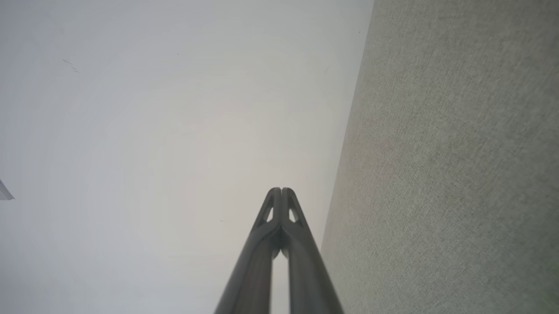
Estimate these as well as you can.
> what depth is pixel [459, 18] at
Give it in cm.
It's 14.8 cm away.
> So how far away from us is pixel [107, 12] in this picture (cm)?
About 39.3 cm from the camera.
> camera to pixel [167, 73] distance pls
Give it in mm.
Looks like 444 mm.
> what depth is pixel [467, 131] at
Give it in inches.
Roughly 5.7 in from the viewpoint.
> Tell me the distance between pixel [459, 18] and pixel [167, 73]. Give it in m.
Around 0.473 m.
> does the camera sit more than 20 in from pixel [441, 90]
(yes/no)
No
